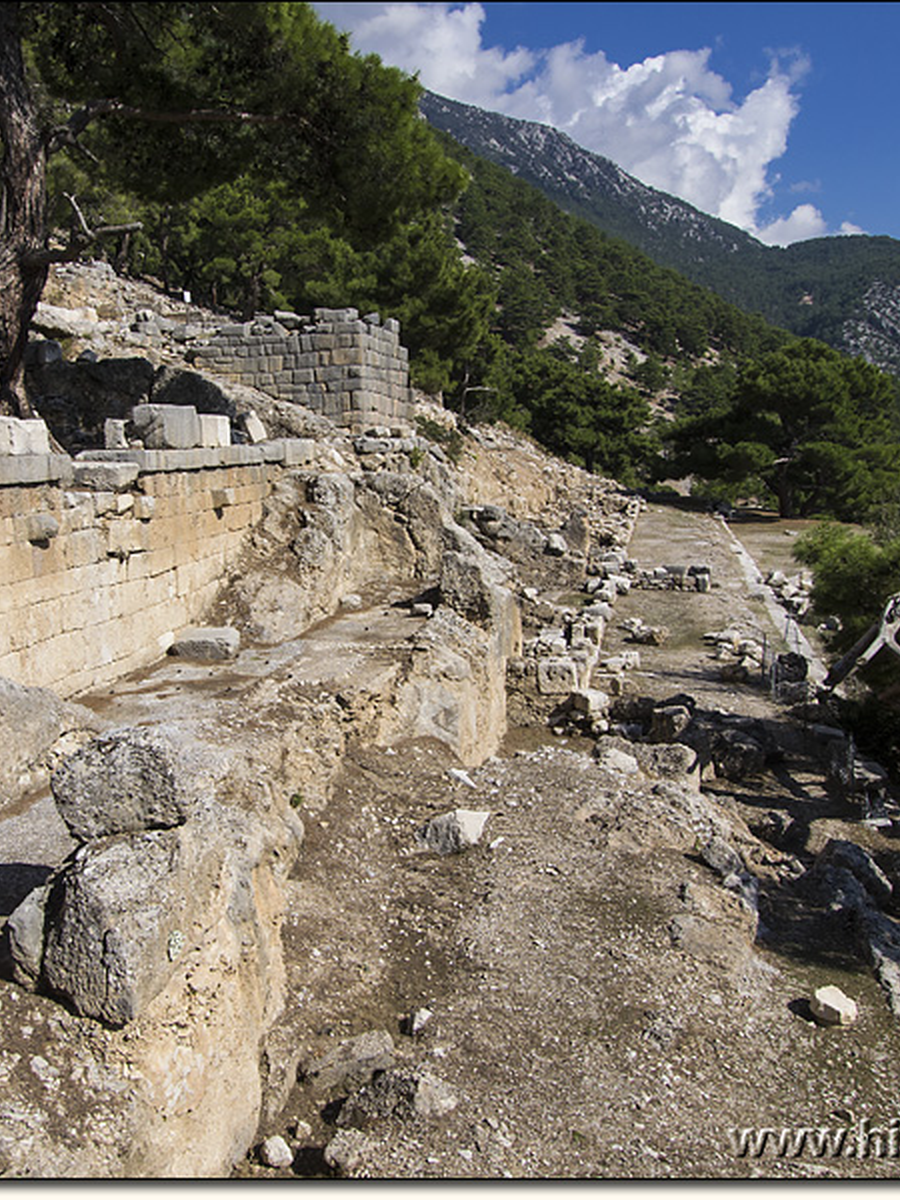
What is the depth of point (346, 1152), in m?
3.846
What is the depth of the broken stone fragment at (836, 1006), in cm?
515.2
